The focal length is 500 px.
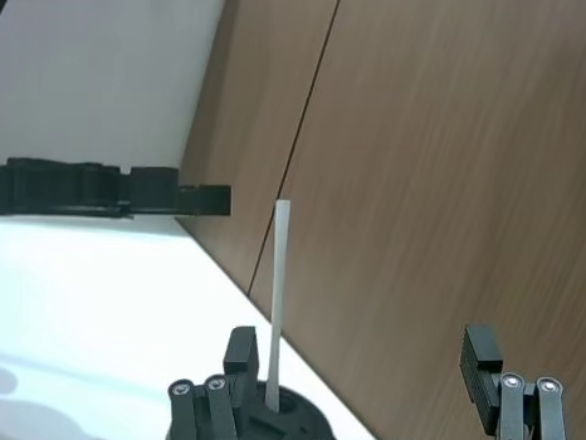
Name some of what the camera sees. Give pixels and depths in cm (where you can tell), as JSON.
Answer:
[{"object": "straw", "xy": [276, 299]}, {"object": "cup lid", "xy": [265, 420], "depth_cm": 25.6}]

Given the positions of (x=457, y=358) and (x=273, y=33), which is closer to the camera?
(x=457, y=358)

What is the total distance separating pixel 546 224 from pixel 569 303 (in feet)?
0.183

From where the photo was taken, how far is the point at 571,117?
32.4 cm

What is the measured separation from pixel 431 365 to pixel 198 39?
0.679 m

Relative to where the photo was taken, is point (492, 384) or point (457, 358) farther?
point (457, 358)

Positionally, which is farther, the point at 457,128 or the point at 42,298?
the point at 42,298

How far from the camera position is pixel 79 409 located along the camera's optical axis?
393mm

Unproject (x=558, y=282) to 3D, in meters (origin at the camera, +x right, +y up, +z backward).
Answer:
(0.178, -0.042, -0.319)

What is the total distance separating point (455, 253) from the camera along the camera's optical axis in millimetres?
393

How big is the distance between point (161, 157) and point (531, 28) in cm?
68.4

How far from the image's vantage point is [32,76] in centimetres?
76.9

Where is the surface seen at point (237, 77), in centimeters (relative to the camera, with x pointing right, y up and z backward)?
(-8.5, 21.9, -77.8)

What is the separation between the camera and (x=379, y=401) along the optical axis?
452mm

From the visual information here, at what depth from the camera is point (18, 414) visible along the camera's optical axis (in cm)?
36.8

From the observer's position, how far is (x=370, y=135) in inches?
19.58

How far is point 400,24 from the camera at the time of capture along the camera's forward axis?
0.477m

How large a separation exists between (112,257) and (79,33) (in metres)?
0.346
